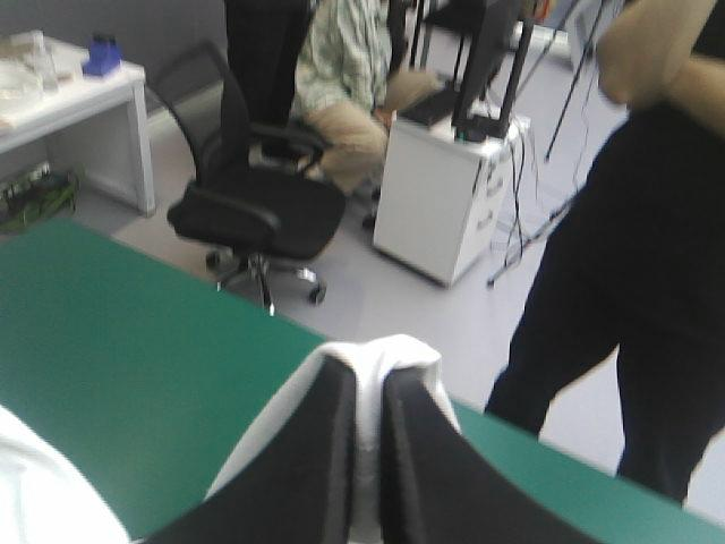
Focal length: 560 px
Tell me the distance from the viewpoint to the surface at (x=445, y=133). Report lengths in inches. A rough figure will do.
80in.
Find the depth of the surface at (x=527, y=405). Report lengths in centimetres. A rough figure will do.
It's about 130cm away.
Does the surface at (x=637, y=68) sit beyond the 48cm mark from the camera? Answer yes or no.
yes
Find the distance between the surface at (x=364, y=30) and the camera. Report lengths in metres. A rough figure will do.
The depth is 1.97m.
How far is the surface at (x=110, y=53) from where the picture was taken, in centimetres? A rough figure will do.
I'd estimate 204cm.
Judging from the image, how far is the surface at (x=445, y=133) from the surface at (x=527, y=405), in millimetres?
1061mm or so.
